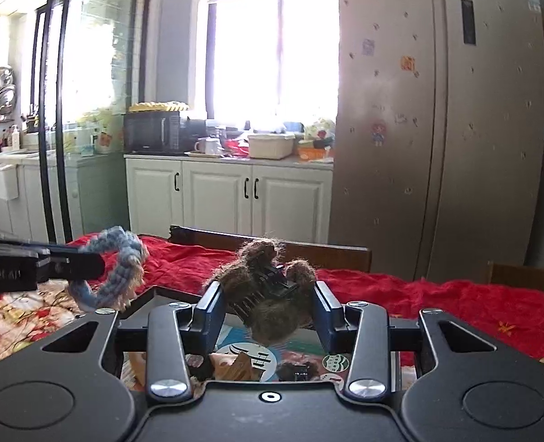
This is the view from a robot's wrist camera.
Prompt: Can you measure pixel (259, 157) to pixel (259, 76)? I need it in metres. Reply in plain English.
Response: Close to 0.66 metres.

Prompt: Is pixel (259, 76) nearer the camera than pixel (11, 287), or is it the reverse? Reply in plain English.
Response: That's pixel (11, 287).

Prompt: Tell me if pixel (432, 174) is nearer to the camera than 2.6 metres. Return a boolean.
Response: True

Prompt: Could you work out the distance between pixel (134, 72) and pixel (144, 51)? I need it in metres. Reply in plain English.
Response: I get 0.18 metres.

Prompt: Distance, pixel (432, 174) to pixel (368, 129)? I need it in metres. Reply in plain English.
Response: Best guess: 0.32 metres.

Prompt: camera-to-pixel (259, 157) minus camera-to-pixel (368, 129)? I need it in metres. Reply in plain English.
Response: Roughly 0.64 metres farther from the camera.

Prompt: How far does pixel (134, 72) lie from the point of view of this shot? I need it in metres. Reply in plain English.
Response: Roughly 2.15 metres.

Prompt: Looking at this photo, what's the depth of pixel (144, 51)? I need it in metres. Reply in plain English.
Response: It's about 2.14 metres away.

